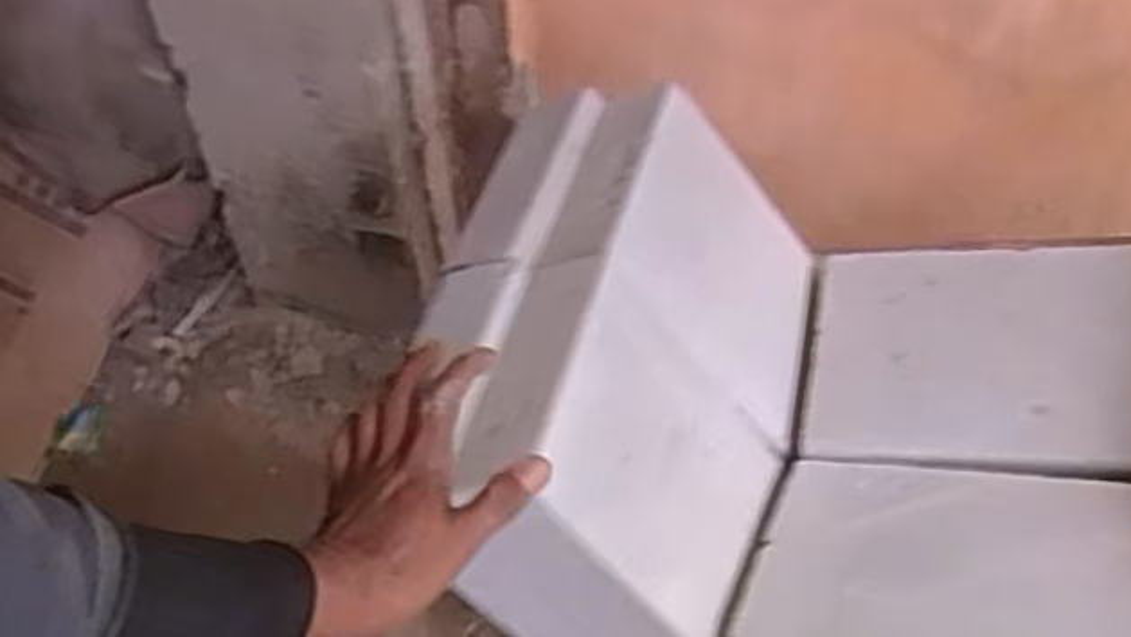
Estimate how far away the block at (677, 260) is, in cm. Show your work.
Edge pixels: (610, 100), (785, 446)
Physical size ~ 31.9 cm
Apparent size = sqrt((785 - 610)**2 + (446 - 100)**2) = 388 px
Focal length ~ 1150 px
Distance = focal length * physical size / apparent size = 1150 * 31.9 / 388 = 94.5 cm
